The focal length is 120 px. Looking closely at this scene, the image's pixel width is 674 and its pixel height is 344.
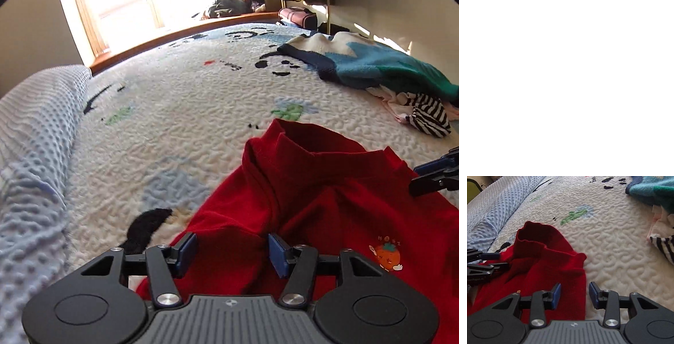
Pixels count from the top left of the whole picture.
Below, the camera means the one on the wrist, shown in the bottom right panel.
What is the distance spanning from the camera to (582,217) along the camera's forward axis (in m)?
0.271

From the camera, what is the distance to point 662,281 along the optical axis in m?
0.127

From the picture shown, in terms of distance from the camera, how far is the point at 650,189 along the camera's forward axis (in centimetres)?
16.3

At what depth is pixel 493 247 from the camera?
0.392 meters

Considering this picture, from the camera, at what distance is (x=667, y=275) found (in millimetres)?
127

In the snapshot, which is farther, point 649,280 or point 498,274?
point 498,274

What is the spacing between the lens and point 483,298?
19.2 centimetres

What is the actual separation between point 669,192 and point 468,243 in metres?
0.561

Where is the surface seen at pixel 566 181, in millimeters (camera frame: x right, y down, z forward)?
(-22, -358, 495)

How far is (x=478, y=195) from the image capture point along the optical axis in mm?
763

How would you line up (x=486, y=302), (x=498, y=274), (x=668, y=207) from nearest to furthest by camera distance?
(x=668, y=207) → (x=486, y=302) → (x=498, y=274)

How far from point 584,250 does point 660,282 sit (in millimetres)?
132

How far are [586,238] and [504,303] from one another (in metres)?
0.182

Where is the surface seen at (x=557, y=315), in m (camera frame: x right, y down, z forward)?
(-0.016, 0.064, 0.134)

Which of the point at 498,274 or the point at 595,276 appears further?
the point at 498,274

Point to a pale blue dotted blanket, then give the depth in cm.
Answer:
[495, 211], 43.3 cm

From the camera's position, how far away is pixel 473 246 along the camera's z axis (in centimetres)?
34.3

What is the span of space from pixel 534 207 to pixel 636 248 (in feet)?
1.328
